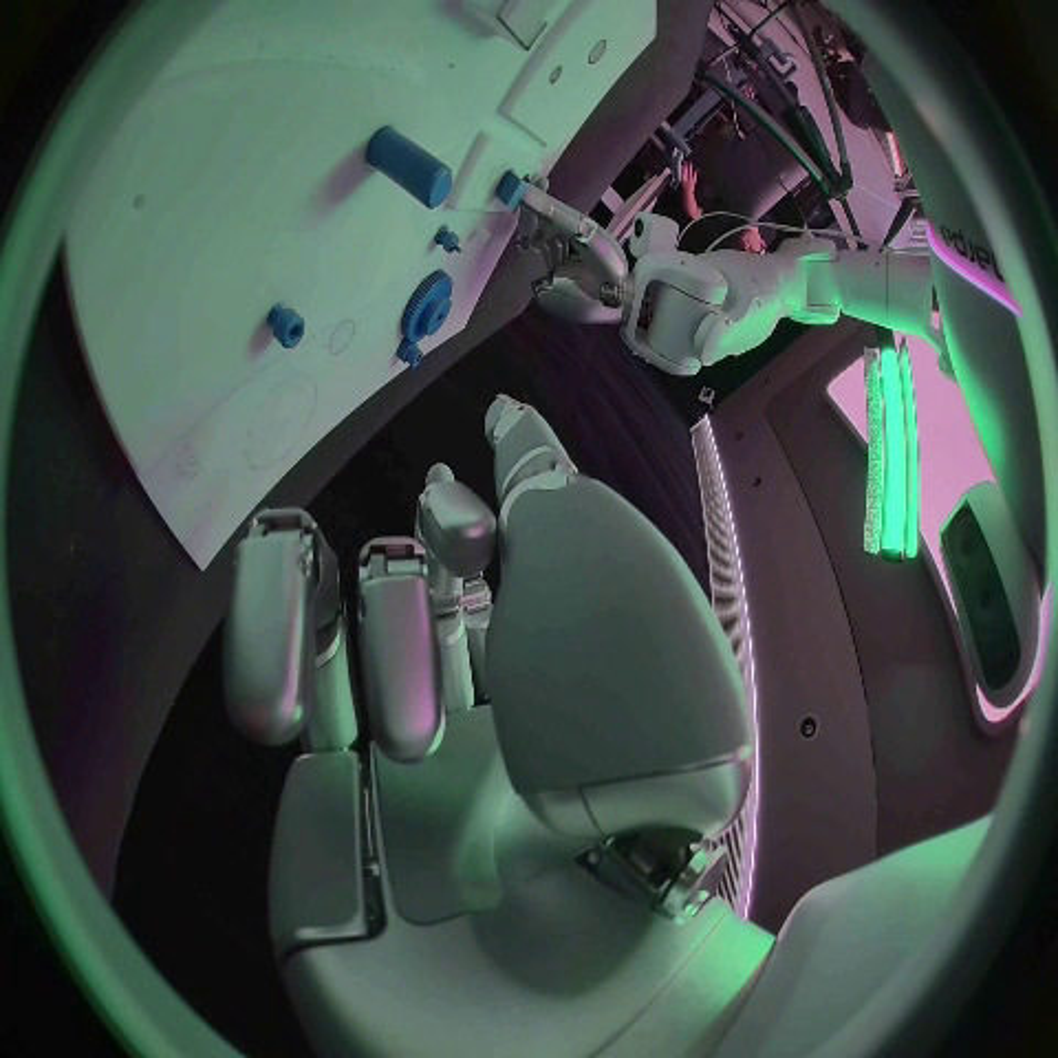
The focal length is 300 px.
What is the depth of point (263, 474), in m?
0.162
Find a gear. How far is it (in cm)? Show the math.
Pixel: (426, 311)
Edge pixels: (406, 340), (448, 276)
Span in pixels = √((448 − 406)² + (340 − 276)²) = 77 px
True span ≈ 6.1 cm
Distance = focal length × true span / span in pixels = 300 × 6.1 / 77 = 23.8 cm
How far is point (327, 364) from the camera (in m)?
0.166
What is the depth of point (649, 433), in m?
2.018
